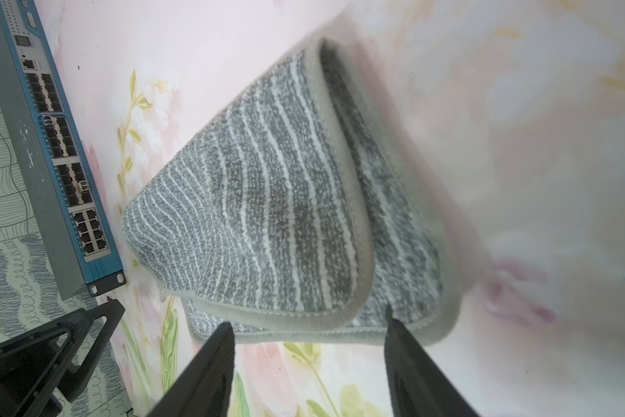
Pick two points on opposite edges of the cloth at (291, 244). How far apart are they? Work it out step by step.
Actual size ≈ 13.3 cm
Opposite edges: (217, 114), (345, 340)
Apparent size = √((345 − 217)² + (340 − 114)²) = 260 px
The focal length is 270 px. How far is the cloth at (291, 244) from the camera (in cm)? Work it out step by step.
Distance = focal length × actual size ÷ apparent size = 270 × 13.3 ÷ 260 = 13.8 cm
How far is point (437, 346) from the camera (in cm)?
12.2
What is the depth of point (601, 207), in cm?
8.3
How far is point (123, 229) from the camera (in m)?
0.29
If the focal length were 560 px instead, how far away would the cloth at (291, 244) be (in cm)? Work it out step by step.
Distance = focal length × actual size ÷ apparent size = 560 × 13.3 ÷ 260 = 28.6 cm
